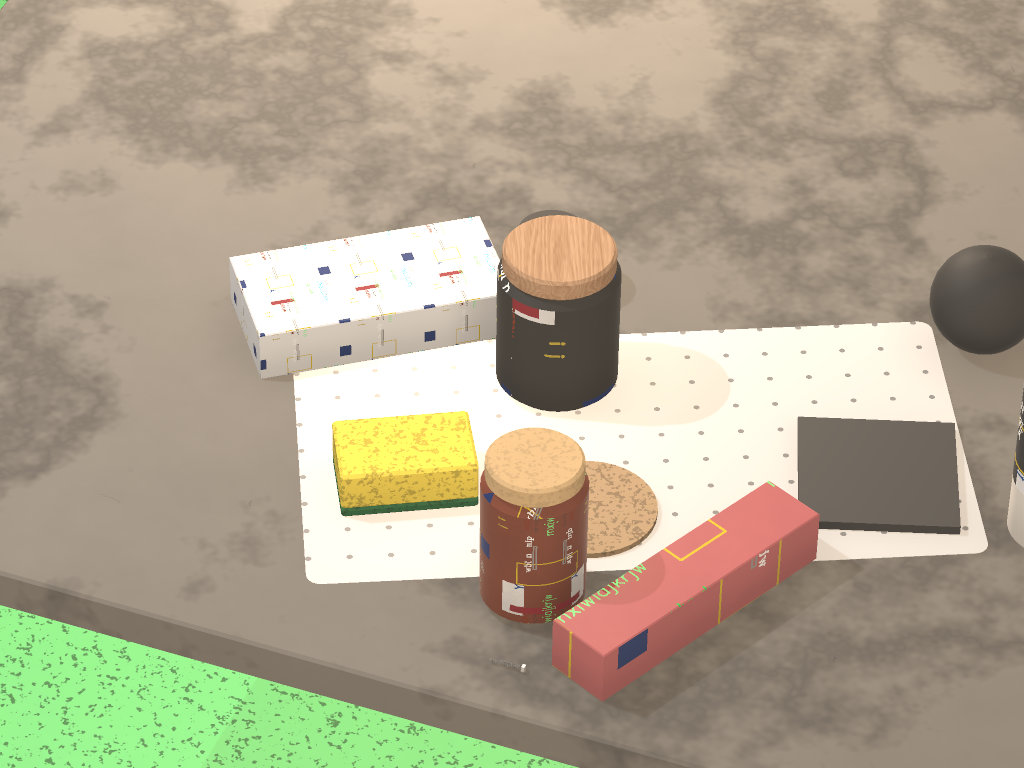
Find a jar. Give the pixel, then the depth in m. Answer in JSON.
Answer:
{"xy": [558, 313], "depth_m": 2.505}

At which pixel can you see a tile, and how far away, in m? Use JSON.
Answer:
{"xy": [879, 474], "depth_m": 2.511}

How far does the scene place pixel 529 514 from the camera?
2.347 metres

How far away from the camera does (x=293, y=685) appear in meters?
2.404

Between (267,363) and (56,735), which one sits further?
(56,735)

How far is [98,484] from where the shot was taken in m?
2.505

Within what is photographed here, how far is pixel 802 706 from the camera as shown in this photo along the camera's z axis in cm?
235.8

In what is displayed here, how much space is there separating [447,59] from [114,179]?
0.274 meters

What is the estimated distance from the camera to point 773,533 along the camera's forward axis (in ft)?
7.935

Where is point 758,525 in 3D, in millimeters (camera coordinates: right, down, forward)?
(151, 87, 2424)

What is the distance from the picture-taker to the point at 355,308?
258.6 centimetres

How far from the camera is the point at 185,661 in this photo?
353.5 cm

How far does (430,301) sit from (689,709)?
1.243ft

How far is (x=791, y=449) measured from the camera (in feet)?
8.328

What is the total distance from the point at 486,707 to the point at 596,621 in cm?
8.3

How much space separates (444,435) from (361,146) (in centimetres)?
36.0

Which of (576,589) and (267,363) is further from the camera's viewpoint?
(267,363)

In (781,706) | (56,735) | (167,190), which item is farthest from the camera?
(56,735)

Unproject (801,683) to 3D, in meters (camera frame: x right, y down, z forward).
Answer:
(0.174, 0.180, 2.373)
